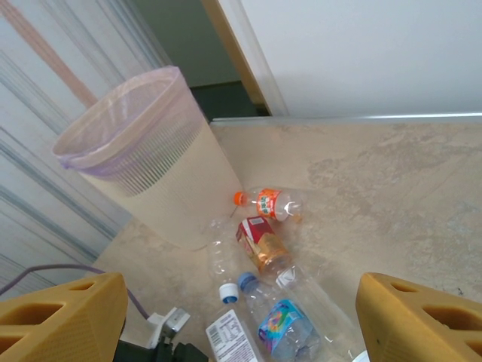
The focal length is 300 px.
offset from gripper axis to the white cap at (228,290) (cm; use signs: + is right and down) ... (-2.1, 30.2)
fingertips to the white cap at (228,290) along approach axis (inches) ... 10.9
